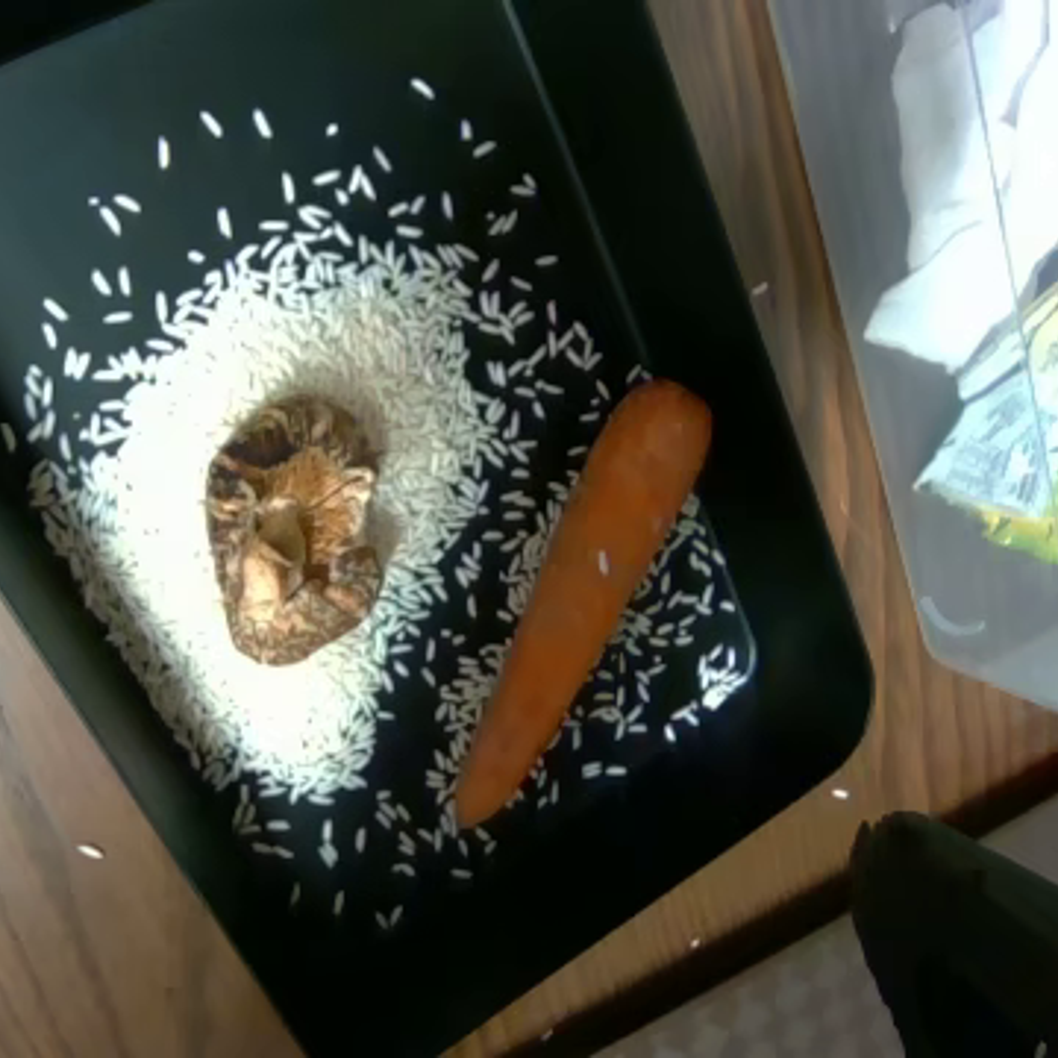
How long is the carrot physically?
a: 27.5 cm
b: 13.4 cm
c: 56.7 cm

b

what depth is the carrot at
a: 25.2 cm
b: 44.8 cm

a

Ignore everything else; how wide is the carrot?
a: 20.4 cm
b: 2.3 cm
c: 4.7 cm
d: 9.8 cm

b

